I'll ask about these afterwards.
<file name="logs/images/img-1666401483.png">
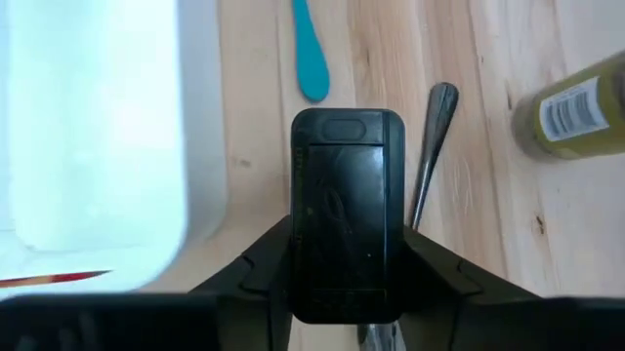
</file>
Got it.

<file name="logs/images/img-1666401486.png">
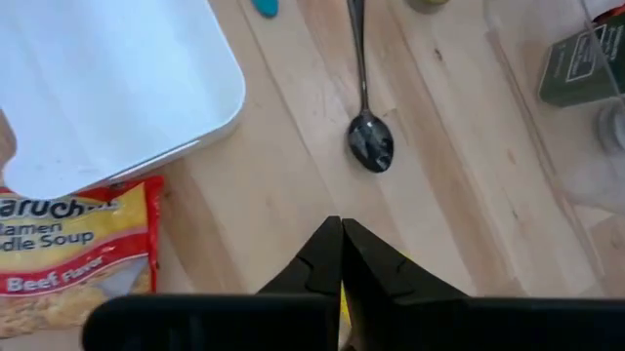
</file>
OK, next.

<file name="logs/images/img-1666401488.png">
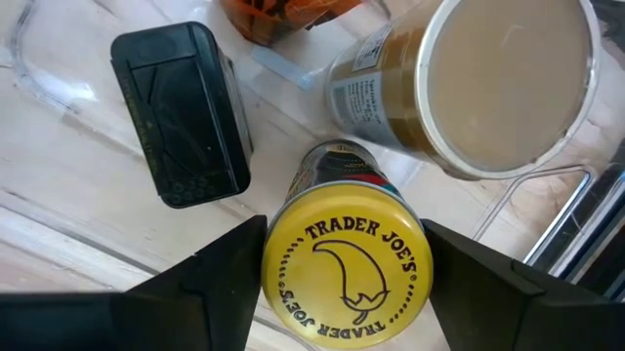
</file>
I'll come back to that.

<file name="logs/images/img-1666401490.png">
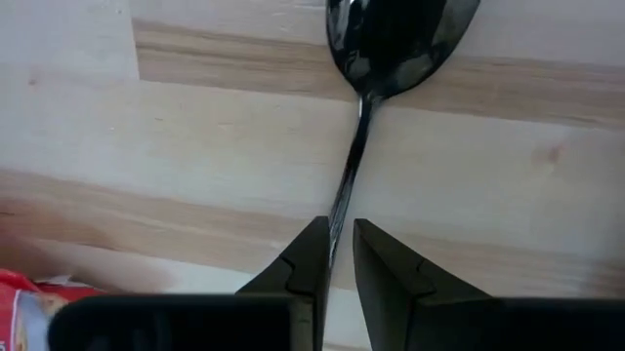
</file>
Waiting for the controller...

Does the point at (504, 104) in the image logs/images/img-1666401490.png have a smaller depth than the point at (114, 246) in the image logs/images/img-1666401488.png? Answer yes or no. yes
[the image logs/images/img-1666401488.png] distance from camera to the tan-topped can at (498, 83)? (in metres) 0.086 metres
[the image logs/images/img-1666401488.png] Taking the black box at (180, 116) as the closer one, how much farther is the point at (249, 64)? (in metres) 0.081 metres
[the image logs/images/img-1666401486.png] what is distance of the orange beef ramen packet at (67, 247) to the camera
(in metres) 0.208 metres
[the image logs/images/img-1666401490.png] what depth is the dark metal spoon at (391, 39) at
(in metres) 0.102 metres
